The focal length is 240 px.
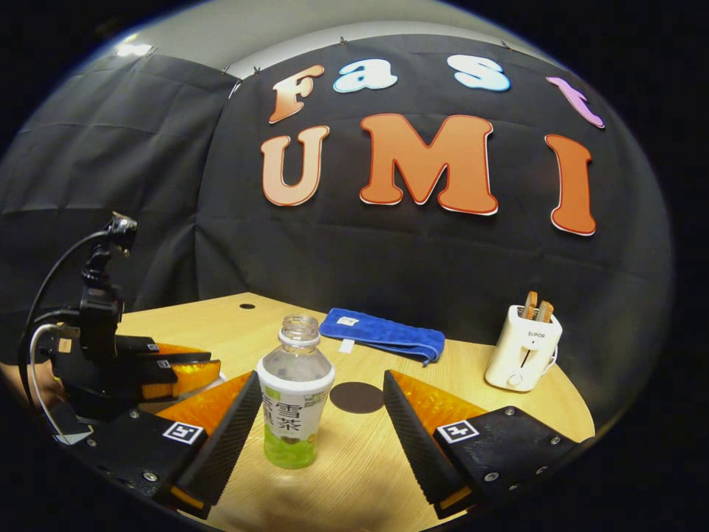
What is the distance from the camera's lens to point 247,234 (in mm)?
756

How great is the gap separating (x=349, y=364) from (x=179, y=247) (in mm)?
803

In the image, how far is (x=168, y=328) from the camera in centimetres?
43.6

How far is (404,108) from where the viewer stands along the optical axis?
511 millimetres

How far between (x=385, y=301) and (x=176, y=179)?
0.942 meters

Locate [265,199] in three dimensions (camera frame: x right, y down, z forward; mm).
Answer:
(-289, -256, 715)

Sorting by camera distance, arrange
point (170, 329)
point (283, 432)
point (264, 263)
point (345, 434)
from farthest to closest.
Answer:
point (264, 263)
point (170, 329)
point (345, 434)
point (283, 432)

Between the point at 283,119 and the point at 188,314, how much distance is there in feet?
2.697

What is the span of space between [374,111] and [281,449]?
824mm

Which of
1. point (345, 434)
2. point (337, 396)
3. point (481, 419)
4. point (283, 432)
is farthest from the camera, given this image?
point (337, 396)

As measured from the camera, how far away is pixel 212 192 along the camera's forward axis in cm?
80.2

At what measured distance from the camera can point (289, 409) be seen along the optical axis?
0.139m

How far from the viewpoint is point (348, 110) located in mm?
583

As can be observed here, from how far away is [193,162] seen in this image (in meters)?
0.758

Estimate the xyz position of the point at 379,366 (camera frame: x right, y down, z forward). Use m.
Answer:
(0.056, 0.221, 0.424)

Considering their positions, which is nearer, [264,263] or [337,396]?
[337,396]

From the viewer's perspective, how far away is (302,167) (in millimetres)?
651

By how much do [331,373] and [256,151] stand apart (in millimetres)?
876

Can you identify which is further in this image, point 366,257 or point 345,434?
point 366,257

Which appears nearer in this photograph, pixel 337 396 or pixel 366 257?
pixel 337 396

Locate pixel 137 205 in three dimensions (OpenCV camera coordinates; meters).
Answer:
(-0.863, -0.300, 0.622)

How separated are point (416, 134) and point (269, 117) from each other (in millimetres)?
596

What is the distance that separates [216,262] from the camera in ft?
2.610
